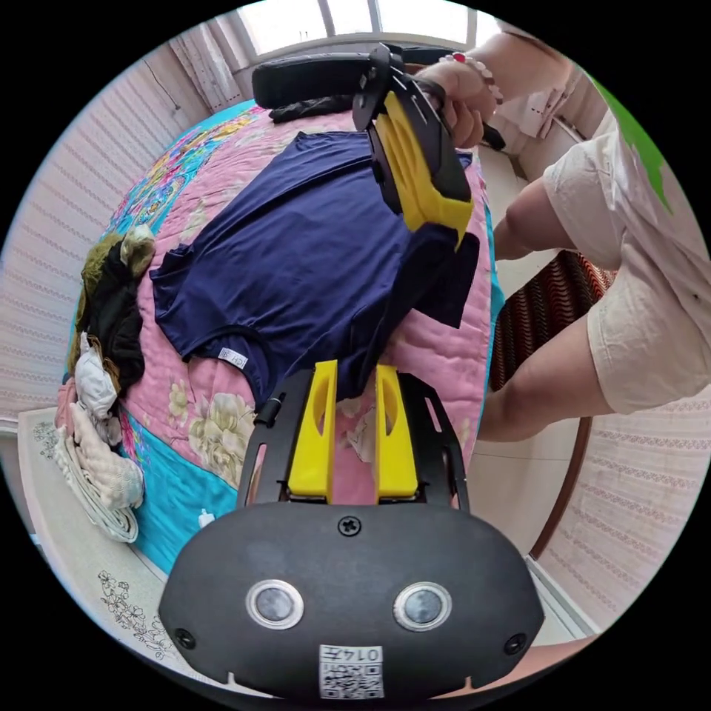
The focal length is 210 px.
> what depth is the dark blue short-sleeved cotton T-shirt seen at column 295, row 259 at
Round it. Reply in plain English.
Roughly 30 centimetres from the viewpoint.
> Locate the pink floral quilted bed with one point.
column 444, row 355
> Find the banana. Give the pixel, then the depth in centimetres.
This photo doesn't show any banana.
